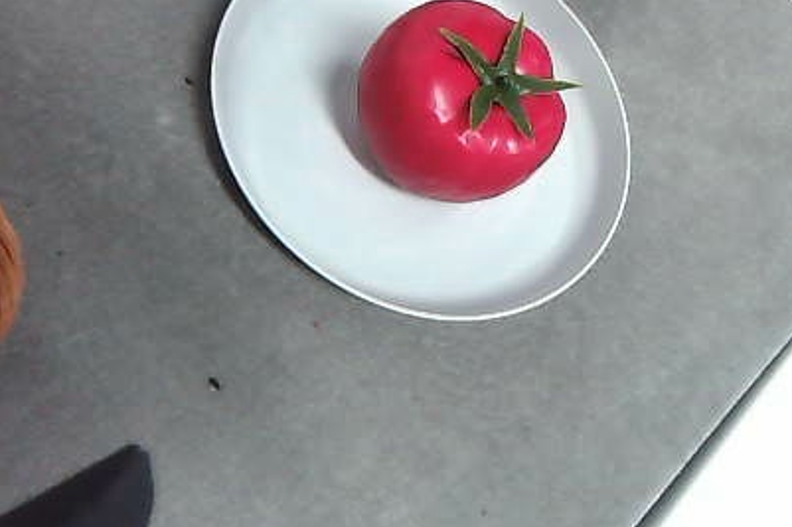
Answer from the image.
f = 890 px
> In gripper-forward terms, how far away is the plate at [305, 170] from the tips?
approximately 9.7 in
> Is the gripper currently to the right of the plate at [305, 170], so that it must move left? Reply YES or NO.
YES
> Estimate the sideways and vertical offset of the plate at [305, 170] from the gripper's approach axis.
left 2.9 in, then down 1.0 in
